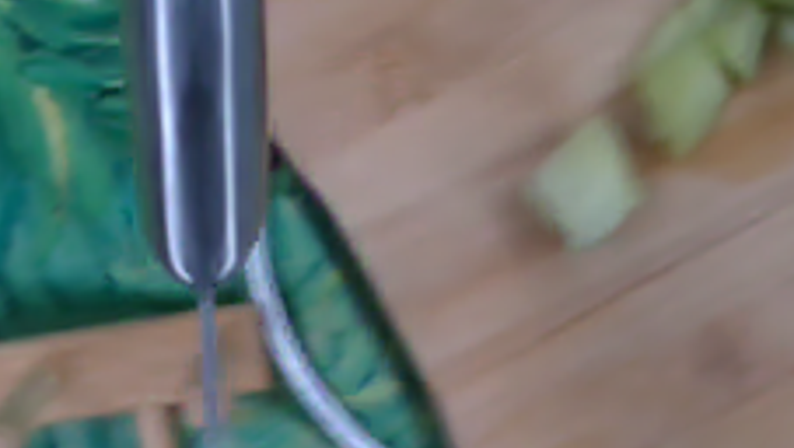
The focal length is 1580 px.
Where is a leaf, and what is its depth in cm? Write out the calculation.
Location: (585, 190)
Edge pixels: (550, 224), (626, 148)
Apparent span = √((626 - 550)² + (224 - 148)²) = 107 px
Actual span ≈ 2.6 cm
Distance from the camera = focal length · actual span / apparent span = 1580 · 2.6 / 107 = 38.4 cm
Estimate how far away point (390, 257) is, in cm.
38.5
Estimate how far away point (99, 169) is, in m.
0.396
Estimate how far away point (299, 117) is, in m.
0.385
